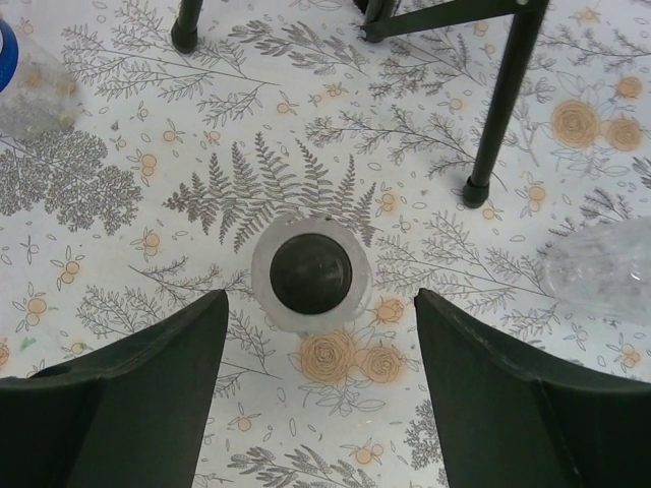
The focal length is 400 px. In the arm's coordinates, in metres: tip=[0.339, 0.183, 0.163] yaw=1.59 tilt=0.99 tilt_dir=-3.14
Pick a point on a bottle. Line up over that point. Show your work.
Bottle: pixel (595, 268)
Spot straight below the gripper: (322, 299)
Gap right in the image ≈ 0.207 m
Gap up in the image ≈ 0.021 m
Image right, in the arm's axes = (cos(yaw), sin(yaw)) = (cos(1.59), sin(1.59)) = (-0.019, 1.000)
Image up, in the arm's axes = (-sin(yaw), cos(yaw)) = (-1.000, -0.019)
Move = gap right × image right + gap up × image up = 0.207 × (-0.019, 1.000) + 0.021 × (-1.000, -0.019) = (-0.025, 0.207) m
New position = tip + move = (0.339, 0.183) + (-0.025, 0.207) = (0.314, 0.390) m
Distance to move = √((-0.025)² + 0.207²) = 0.209 m
Already lined up (within 0.02 m)? 0.209 ≥ 0.02, so no
